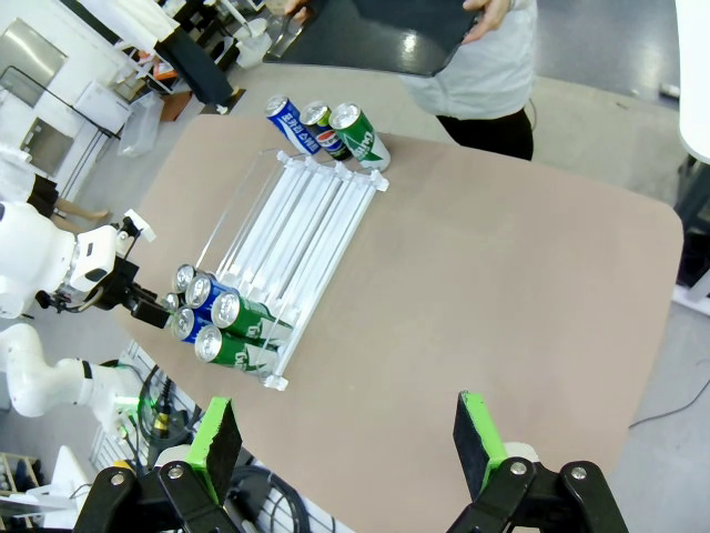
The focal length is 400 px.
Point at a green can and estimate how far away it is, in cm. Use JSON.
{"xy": [351, 124], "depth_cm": 56.7}
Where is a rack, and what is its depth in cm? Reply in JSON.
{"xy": [282, 258], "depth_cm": 69.7}
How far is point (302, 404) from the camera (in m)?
0.595
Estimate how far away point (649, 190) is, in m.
1.242
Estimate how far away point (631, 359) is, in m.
0.415
